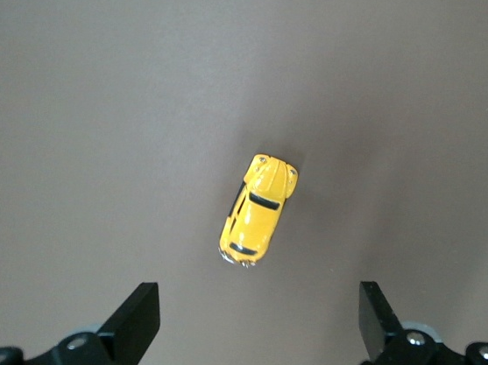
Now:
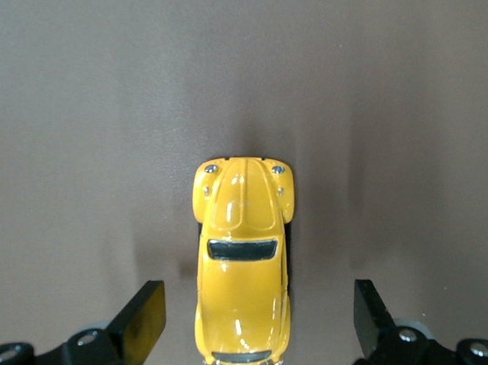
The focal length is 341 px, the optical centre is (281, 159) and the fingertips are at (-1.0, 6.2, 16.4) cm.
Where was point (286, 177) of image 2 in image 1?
[295, 177]
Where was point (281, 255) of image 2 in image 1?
[279, 211]
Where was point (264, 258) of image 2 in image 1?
[272, 209]
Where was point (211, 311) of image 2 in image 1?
[238, 222]
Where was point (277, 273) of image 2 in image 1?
[274, 218]
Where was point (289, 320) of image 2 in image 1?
[268, 243]
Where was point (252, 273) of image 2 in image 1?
[264, 213]
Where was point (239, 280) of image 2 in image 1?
[257, 214]
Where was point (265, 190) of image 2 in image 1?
[283, 179]
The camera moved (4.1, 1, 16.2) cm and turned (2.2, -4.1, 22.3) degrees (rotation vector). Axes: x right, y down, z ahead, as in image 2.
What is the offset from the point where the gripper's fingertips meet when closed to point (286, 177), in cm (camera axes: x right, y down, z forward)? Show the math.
Same point in image 1: (295, 177)
Lens distortion: small
Without the rotation = (295, 177) rotated by (-2.2, 4.1, -22.3) degrees = (327, 179)
Parallax in x = 327 - 286 = 41 px
Pixels from centre = 327 - 281 = 46 px
Depth = (focal length * move right - pixels from centre * move ahead) / parallax = (341 * 4.1 - 46 * 16.2) / 41 = (1398.1 - 745.2) / 41 = 652.9 / 41 = 15.9 cm
Right of the camera = (x - centre x) * depth / focal length = (286 - 281) * 15.9 / 341 = 0.2 cm
Down from the camera = (y - centre y) * depth / focal length = (177 - 159) * 15.9 / 341 = 0.8 cm
Offset = (right, down, depth) - fingertips = (0.2, 0.8, 15.9) - (-1.0, 6.2, 16.4) = (1.2, -5.4, -0.5) cm
Is that point where the fingertips would close? no
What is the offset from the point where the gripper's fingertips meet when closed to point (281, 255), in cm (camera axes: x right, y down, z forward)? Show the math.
Same point in image 1: (279, 211)
Lens distortion: small
Without the rotation = (279, 211) rotated by (-2.2, 4.1, -22.3) degrees = (326, 217)
Parallax in x = 326 - 281 = 45 px
Pixels from centre = 326 - 281 = 45 px
Depth = (focal length * move right - pixels from centre * move ahead) / parallax = (341 * 4.1 - 45 * 16.2) / 45 = (1398.1 - 729) / 45 = 669.1 / 45 = 14.9 cm
Right of the camera = (x - centre x) * depth / focal length = (281 - 281) * 14.9 / 341 = 0.0 cm
Down from the camera = (y - centre y) * depth / focal length = (255 - 159) * 14.9 / 341 = 4.2 cm
Offset = (right, down, depth) - fingertips = (0.0, 4.2, 14.9) - (-1.0, 6.2, 16.4) = (1.0, -2.0, -1.5) cm
Is that point where the fingertips would close? no
